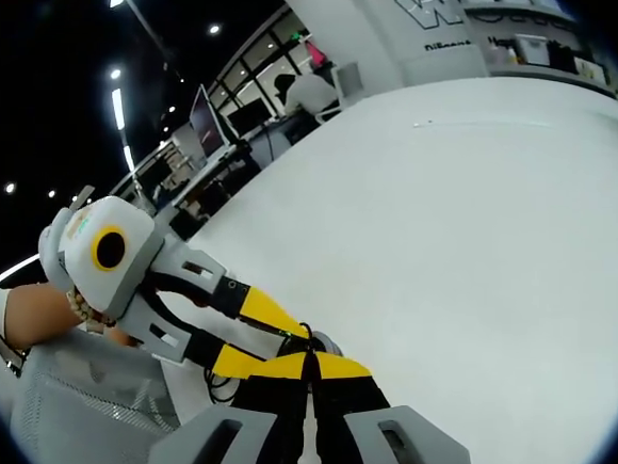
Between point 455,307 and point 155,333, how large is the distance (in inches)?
7.83

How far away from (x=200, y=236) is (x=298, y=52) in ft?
10.96

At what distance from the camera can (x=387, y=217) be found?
0.731ft

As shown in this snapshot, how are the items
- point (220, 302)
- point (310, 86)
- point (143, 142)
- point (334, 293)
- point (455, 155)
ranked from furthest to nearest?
point (143, 142), point (310, 86), point (455, 155), point (334, 293), point (220, 302)

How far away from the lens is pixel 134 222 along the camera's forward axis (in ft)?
0.37

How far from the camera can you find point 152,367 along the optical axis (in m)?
0.22

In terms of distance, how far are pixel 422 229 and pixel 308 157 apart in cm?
40.0

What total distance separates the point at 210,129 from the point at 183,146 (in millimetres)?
4541

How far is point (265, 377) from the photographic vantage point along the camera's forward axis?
7.4 centimetres

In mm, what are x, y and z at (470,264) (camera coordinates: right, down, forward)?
(119, 22, 135)

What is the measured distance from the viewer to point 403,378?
0.10m

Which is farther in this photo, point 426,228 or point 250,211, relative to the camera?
point 250,211

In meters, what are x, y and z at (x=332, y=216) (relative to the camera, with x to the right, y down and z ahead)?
(0.029, -0.020, 0.275)

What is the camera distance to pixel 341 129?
60.8 centimetres

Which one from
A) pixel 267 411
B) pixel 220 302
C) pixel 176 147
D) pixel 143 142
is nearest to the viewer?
pixel 267 411

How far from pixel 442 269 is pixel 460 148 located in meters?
0.21

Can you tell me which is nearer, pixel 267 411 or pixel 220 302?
pixel 267 411

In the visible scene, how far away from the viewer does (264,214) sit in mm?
387

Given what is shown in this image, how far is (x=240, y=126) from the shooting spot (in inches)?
91.10

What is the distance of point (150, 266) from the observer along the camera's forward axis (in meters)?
0.13

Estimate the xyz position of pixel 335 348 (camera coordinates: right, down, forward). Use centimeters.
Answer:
(1.7, 7.4, 12.9)

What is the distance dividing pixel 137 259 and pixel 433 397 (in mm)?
195

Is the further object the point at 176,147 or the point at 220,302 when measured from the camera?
the point at 176,147
